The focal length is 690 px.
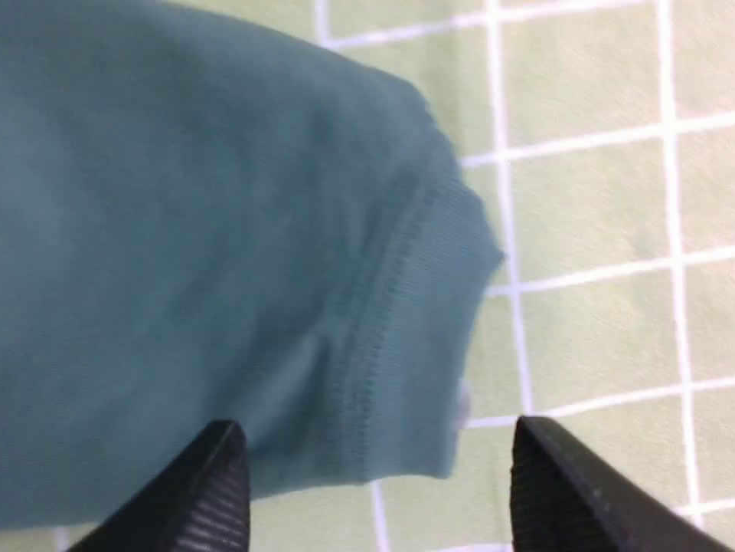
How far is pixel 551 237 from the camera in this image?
0.220 m

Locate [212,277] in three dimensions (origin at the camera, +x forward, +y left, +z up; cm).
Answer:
(21.2, 4.8, 0.0)

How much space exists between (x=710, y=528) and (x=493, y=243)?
12.2 cm

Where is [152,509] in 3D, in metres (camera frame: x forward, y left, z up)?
(0.085, 0.026, -0.029)

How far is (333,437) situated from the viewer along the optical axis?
215 mm

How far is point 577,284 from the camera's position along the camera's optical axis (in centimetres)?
22.2

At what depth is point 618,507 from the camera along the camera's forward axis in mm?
84

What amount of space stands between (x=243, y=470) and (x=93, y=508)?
0.417 ft

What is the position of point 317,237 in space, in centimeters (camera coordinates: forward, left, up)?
(21.0, 1.5, 1.2)

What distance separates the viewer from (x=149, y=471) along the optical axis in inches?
8.44

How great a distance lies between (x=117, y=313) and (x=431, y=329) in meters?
0.096

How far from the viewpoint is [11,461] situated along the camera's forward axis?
211 millimetres

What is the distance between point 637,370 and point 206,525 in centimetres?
17.2

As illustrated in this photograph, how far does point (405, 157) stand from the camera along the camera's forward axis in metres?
0.207

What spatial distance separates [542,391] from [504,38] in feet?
0.364

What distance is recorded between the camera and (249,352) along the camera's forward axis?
214mm

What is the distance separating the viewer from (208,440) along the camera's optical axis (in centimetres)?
10.5

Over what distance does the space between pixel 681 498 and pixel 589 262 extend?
8.5cm
